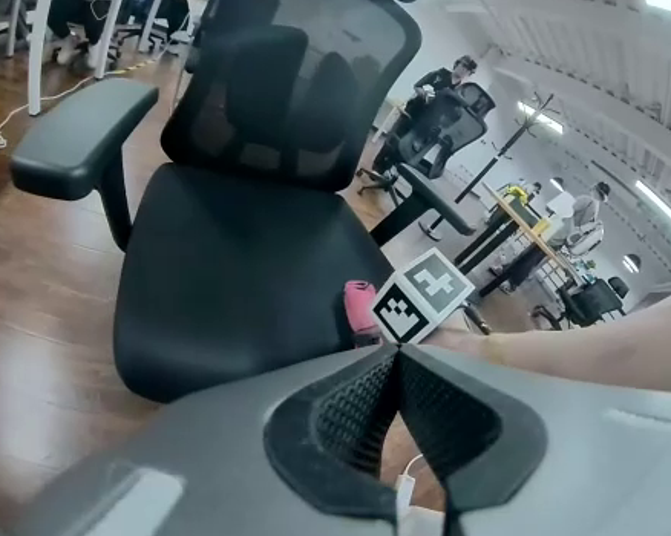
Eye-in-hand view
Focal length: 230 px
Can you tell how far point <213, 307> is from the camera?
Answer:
30.1 cm
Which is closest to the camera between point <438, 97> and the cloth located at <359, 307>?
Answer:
The cloth located at <359, 307>
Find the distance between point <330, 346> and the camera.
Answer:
34.6 cm
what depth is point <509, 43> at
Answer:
190.6 cm
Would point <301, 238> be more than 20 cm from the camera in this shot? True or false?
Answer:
True
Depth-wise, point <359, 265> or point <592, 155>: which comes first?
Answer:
Point <359, 265>
